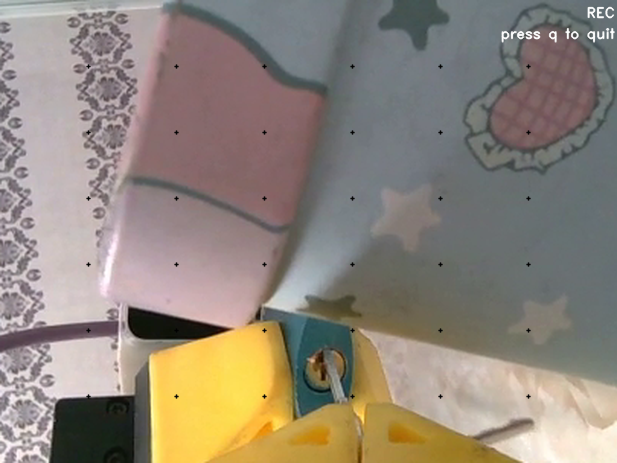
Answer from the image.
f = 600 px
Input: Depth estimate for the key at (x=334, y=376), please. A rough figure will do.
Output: Around 0.12m
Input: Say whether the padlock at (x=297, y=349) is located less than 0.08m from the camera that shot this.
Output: Nope
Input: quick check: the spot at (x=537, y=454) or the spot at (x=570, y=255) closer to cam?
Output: The spot at (x=570, y=255)
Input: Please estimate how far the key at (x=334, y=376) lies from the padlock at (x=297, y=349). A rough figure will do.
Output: Around 0.01m
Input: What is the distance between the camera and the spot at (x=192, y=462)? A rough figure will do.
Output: Around 0.11m
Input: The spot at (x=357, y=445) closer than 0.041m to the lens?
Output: Nope
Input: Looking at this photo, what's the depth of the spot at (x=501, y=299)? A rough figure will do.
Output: Around 0.08m
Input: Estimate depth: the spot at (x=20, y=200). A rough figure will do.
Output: Around 0.71m
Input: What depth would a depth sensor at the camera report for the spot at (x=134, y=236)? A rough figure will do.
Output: Around 0.07m
